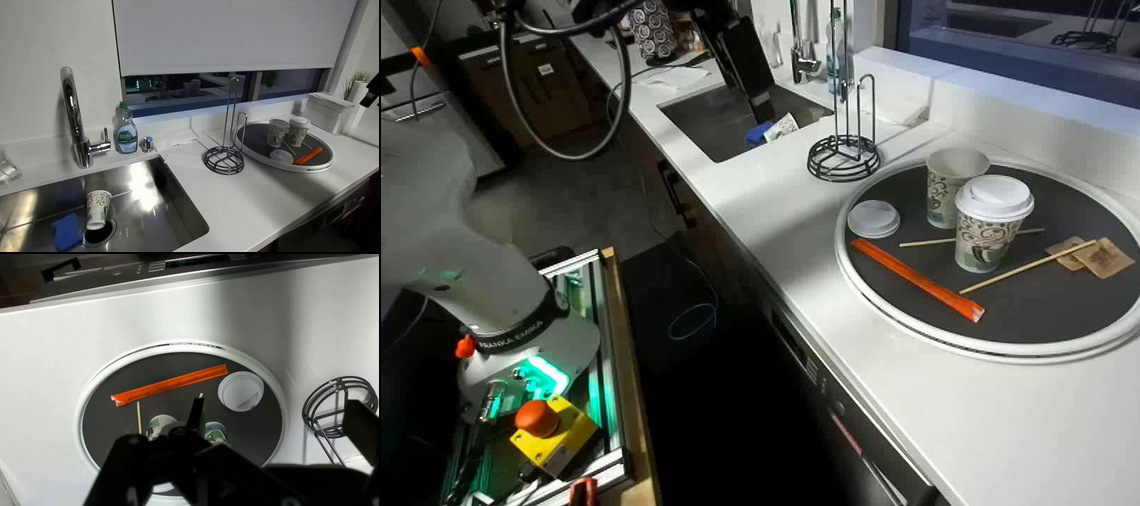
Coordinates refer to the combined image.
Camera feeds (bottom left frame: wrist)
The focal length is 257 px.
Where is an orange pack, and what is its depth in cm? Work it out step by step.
Location: (171, 384)
Endpoints: (114, 401), (227, 368)
Span in pixels = sqrt((227 - 114)**2 + (401 - 368)**2) = 118 px
True span ~ 22.5 cm
Depth = focal length * true span / span in pixels = 257 * 22.5 / 118 = 49.0 cm
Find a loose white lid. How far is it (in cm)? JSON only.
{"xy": [241, 392], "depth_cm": 50.2}
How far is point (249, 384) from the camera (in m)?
0.497
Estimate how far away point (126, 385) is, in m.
0.481
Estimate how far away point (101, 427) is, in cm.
52.5
